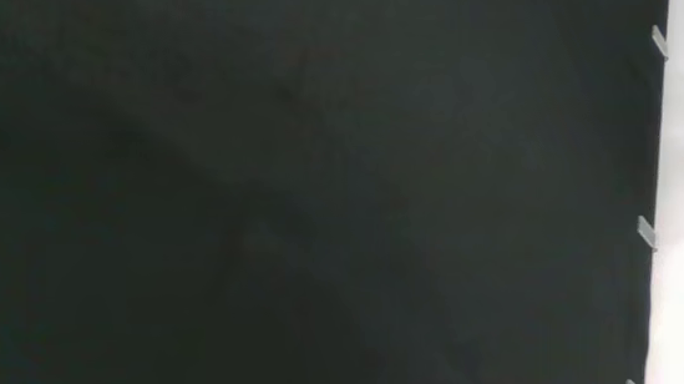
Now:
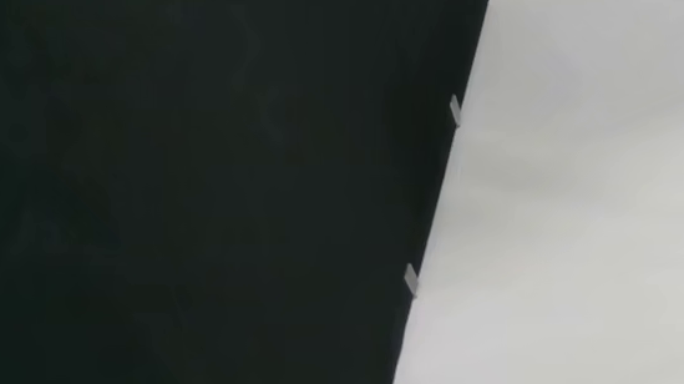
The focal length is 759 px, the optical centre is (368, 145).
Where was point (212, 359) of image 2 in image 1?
[450, 345]
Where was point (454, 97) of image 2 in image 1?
[655, 29]
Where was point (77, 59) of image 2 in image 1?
[261, 78]
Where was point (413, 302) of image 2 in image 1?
[653, 256]
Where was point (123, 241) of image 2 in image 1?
[340, 243]
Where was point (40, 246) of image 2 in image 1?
[264, 261]
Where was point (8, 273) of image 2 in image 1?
[241, 292]
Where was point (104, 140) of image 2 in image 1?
[301, 150]
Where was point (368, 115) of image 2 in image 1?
[561, 69]
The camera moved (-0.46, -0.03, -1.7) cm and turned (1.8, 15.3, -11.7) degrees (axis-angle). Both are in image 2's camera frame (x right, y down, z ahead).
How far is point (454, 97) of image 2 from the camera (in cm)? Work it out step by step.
Match in image 1: (655, 29)
Lens distortion: small
Corrected for the turn = (655, 29) rotated by (-1.8, -15.3, 11.7) degrees = (454, 96)
Shift in y = 96 - 97 = -1 px, too small to triangulate
Depth by eye ~ 97.5 cm
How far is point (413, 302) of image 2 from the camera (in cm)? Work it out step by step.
Match in image 1: (653, 256)
Lens distortion: small
Corrected for the turn = (653, 256) rotated by (-1.8, -15.3, 11.7) degrees = (412, 306)
Shift in y = 306 - 302 = 4 px, too small to triangulate
Depth by eye ~ 83.7 cm
